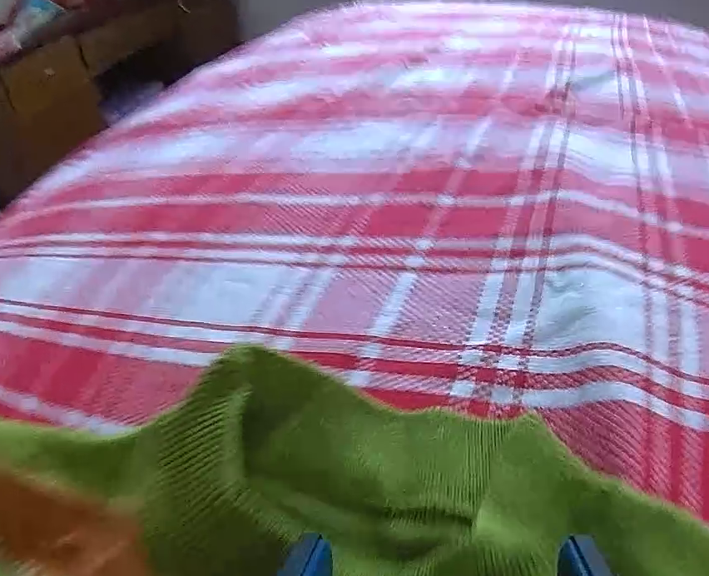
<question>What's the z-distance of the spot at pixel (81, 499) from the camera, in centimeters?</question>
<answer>15.5 cm.</answer>
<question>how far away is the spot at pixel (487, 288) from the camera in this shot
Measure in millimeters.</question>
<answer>210 mm.</answer>
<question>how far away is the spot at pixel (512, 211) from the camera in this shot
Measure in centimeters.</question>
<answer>25.2 cm.</answer>
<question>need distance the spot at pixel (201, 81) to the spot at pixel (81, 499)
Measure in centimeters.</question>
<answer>62.5 cm.</answer>
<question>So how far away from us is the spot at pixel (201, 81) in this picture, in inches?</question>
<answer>25.7 in.</answer>
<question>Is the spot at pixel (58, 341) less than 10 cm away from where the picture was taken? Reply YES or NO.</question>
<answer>NO.</answer>
